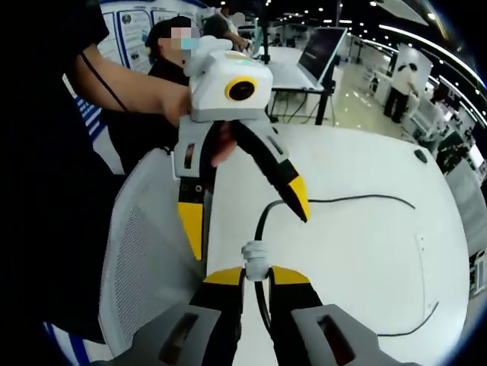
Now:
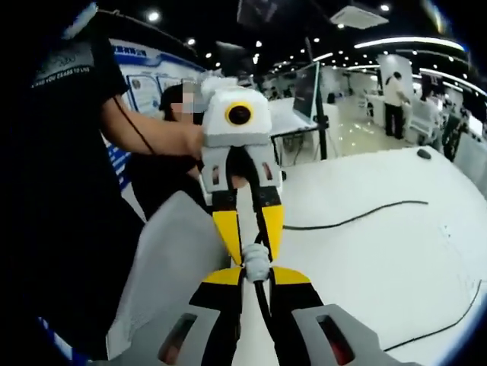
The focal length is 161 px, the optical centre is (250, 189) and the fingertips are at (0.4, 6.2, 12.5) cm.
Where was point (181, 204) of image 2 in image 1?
[159, 165]
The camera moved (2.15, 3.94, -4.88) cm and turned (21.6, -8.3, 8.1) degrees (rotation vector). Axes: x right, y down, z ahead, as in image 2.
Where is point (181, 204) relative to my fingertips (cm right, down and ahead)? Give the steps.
Same point in image 1: (159, 165)
Lens distortion: too large to triangulate
Depth by eye ~ 32.7 cm
Right of the camera ~ -15.0 cm
Down from the camera ~ 3.3 cm
From the fingertips = (right, down, depth) - fingertips = (-15.0, 3.3, 32.7) - (0.4, 6.2, 12.5) = (-15.4, -2.9, 20.2) cm
Would the fingertips close on that exact spot? no
